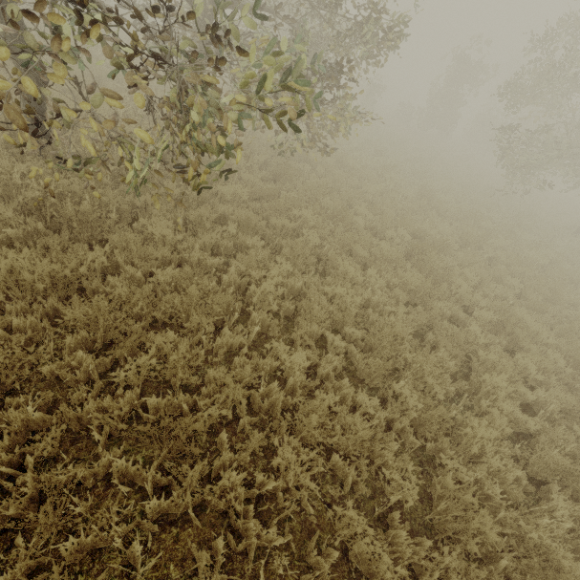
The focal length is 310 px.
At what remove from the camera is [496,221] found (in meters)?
13.1

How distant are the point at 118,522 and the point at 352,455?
2563 millimetres

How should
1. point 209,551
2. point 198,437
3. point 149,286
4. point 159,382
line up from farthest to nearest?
point 149,286 → point 159,382 → point 198,437 → point 209,551

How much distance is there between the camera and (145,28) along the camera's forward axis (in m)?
3.21

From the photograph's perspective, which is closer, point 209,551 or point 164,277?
point 209,551

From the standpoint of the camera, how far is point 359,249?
7.10 meters

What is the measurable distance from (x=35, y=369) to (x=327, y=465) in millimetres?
3447

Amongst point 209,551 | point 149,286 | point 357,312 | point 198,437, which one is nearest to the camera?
point 209,551

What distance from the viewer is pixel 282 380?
4346mm

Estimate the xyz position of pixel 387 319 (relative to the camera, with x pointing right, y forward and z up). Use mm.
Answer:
(1632, 5077, -499)

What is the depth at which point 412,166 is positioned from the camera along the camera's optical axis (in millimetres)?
16426

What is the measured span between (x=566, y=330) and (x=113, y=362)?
10086mm

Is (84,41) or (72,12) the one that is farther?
(72,12)

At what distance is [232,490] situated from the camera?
299 cm

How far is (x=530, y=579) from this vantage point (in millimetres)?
2962

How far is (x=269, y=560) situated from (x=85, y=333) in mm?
3139

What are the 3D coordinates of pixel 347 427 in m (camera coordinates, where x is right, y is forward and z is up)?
(0.70, 3.69, -1.68)

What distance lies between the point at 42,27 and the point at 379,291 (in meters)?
20.6

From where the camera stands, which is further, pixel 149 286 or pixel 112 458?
pixel 149 286

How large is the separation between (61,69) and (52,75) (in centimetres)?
12

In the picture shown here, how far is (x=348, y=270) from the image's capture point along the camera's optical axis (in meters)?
6.03

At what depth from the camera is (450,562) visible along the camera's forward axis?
3038mm

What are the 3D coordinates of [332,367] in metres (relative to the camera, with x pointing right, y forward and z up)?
(0.61, 4.35, -1.11)
